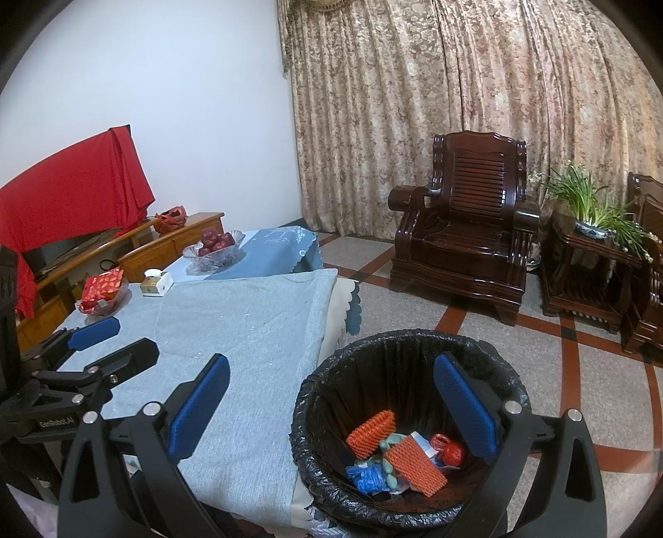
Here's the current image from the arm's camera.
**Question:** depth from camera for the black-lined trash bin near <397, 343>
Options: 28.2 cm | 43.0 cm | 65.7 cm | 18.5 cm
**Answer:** 43.0 cm

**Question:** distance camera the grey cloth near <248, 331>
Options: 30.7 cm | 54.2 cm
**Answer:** 54.2 cm

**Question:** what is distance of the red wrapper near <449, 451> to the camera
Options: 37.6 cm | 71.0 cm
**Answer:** 37.6 cm

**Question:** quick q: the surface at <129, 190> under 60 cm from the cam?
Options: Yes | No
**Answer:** No

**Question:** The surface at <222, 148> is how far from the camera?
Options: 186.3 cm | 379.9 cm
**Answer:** 186.3 cm

